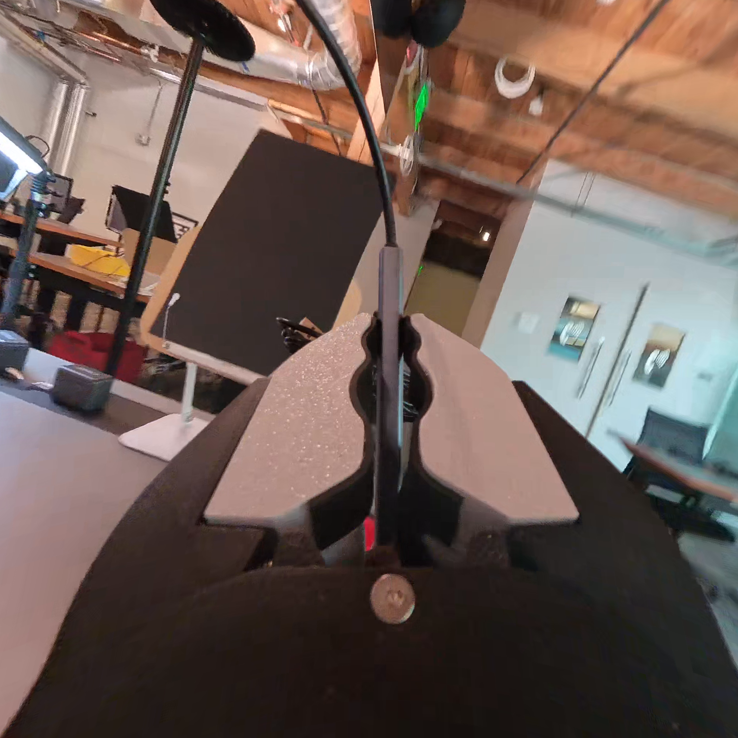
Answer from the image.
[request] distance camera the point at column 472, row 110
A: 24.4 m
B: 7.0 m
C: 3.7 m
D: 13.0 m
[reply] C
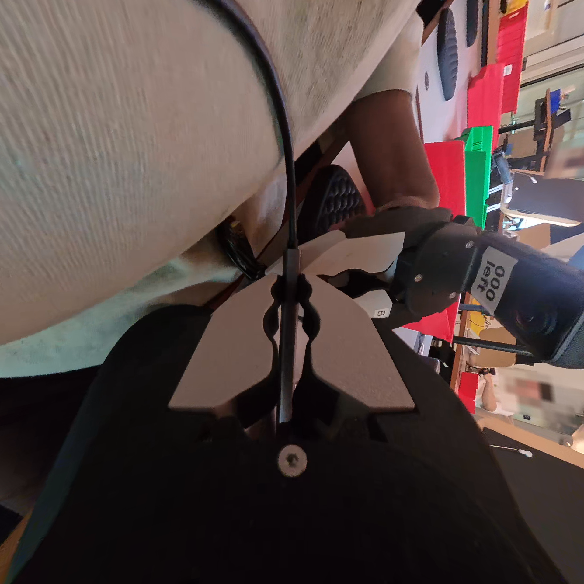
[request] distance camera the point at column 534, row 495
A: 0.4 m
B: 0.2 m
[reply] A
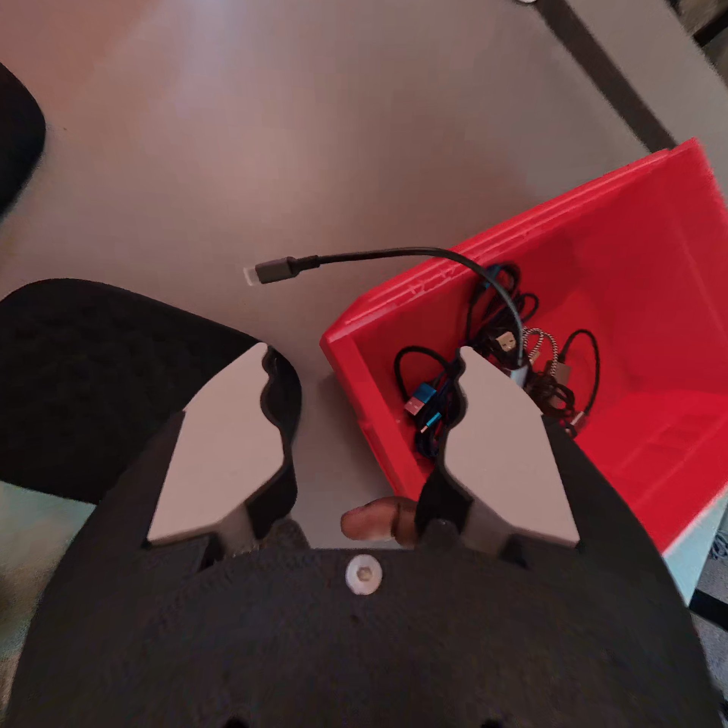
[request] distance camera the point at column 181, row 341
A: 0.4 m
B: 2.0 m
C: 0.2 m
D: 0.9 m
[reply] C
